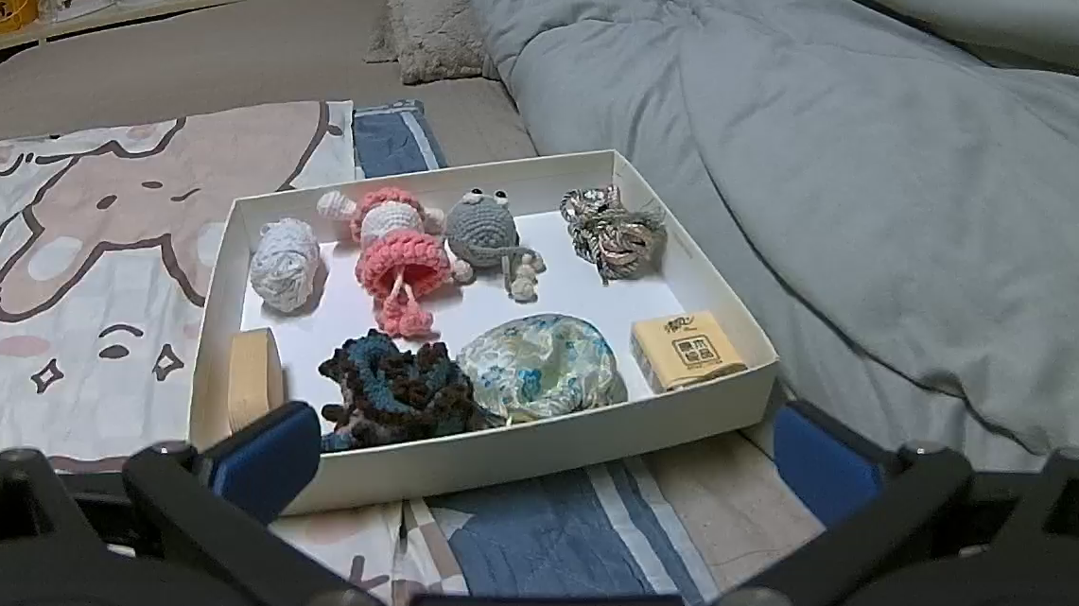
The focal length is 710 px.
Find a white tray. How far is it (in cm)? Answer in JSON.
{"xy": [645, 424], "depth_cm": 35.7}
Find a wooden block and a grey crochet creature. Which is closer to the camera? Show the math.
Wooden block: pixel (256, 385), depth ≈ 35.0 cm
Grey crochet creature: pixel (482, 231), depth ≈ 49.2 cm
Depths: 35.0 < 49.2
Answer: wooden block
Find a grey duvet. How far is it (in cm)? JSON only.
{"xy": [1002, 218], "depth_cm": 33.7}
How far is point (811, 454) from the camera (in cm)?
10.8
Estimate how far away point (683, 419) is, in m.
0.365
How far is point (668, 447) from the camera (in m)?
0.393
